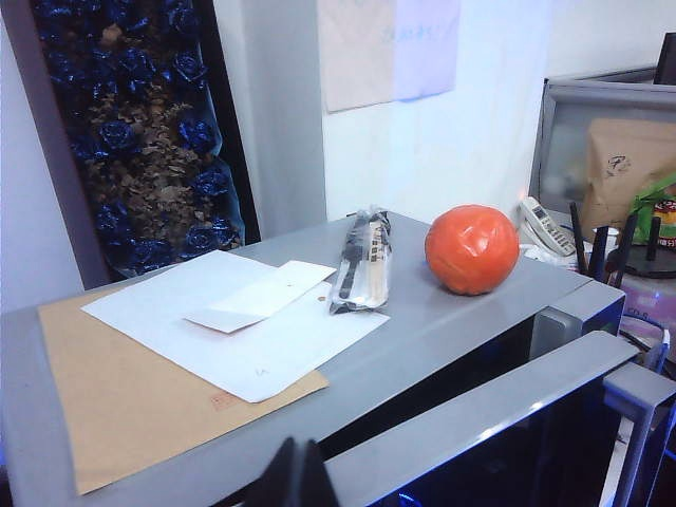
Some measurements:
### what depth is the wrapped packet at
17.9 inches.

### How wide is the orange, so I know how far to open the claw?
3.0 inches.

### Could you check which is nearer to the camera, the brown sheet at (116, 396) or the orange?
The brown sheet.

